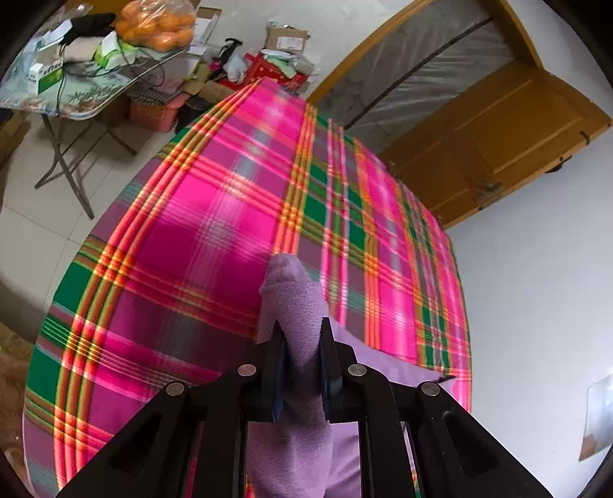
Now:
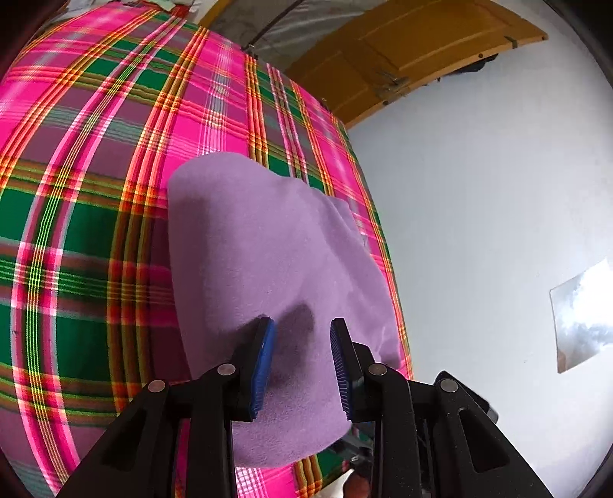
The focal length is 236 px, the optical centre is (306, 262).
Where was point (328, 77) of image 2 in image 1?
[430, 170]
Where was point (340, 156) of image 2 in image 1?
[452, 284]
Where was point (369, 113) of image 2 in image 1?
[466, 218]
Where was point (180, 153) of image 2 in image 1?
[390, 319]
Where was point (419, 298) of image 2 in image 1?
[481, 388]
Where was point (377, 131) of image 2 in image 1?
[469, 229]
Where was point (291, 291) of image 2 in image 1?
hidden
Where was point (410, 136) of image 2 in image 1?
[497, 238]
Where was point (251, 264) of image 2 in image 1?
hidden
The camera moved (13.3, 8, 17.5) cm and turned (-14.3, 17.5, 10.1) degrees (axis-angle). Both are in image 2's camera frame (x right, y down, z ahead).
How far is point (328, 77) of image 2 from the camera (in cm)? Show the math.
Match in image 1: (430, 170)
Lens distortion: too large to triangulate
Depth by eye ≈ 105.5 cm
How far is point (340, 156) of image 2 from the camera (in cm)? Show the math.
Match in image 1: (452, 284)
Lens distortion: too large to triangulate
Depth by eye ≈ 45.1 cm
